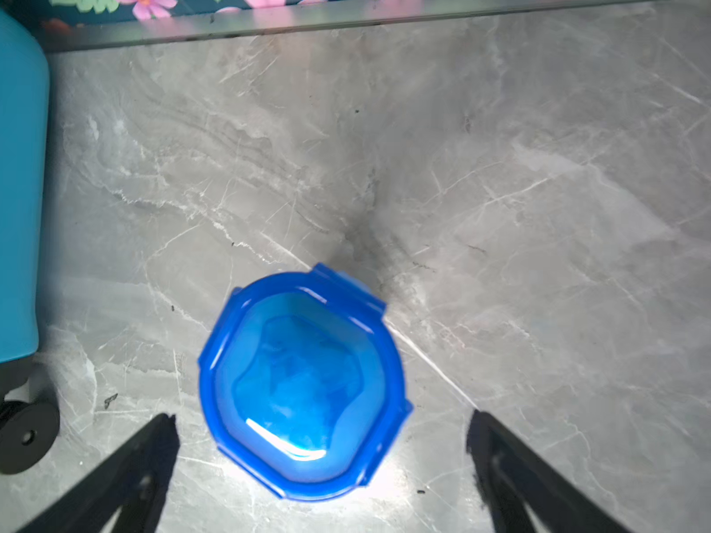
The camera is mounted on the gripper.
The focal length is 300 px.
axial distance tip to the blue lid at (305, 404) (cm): 2
